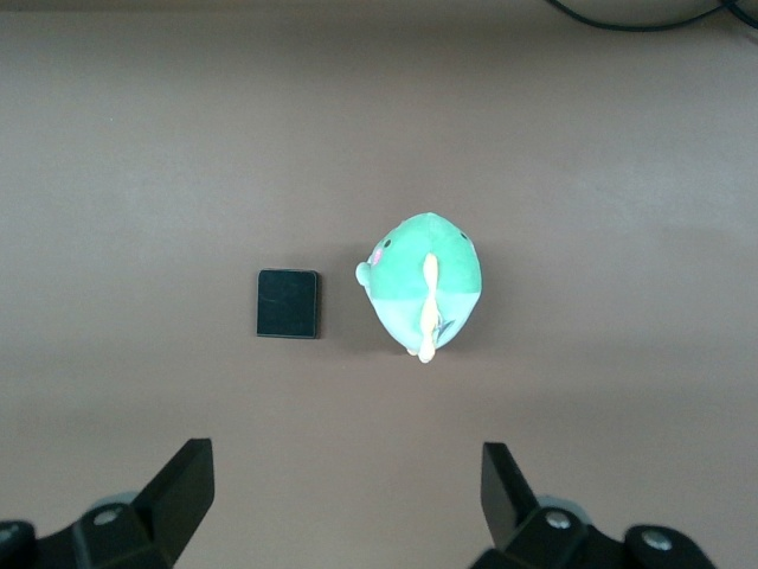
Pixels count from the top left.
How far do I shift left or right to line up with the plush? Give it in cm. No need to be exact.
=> Just about 4 cm to the right.
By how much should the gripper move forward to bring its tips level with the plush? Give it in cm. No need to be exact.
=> Approx. 23 cm.
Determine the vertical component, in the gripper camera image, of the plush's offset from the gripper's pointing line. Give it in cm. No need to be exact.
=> You need 4 cm up.
